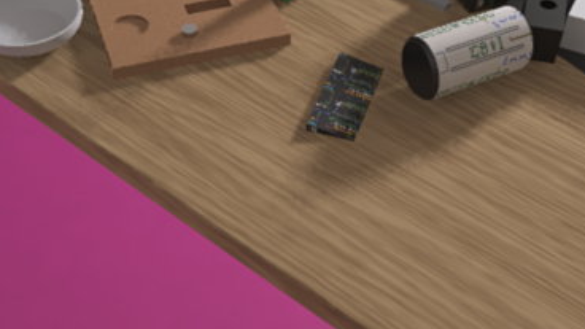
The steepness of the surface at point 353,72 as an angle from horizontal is 11°.
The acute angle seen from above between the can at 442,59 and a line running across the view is 27°.
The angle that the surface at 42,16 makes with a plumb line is 89°.
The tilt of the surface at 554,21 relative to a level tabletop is 2°.
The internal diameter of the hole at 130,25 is 4 centimetres.
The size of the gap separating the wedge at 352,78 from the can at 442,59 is 3 centimetres.
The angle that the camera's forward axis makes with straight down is 46°.
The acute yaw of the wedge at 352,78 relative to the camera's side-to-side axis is 72°.
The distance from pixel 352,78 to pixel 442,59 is 10 centimetres.
